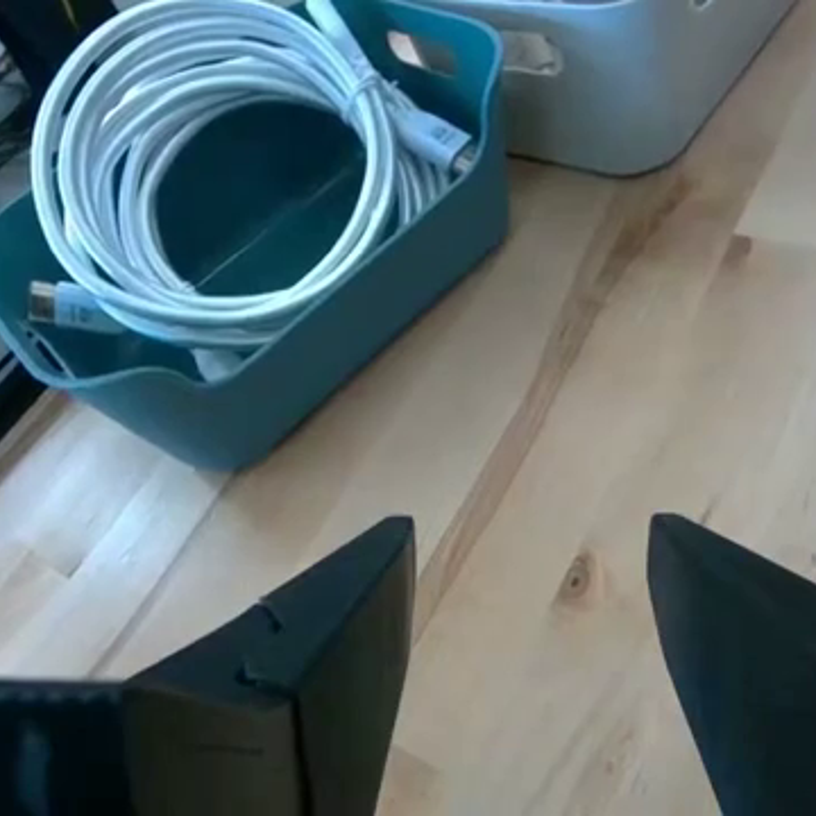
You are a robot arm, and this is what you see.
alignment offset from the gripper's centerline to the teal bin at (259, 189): left 0.106 m, up 0.037 m
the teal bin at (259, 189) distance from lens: 0.355 m
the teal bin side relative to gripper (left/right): left
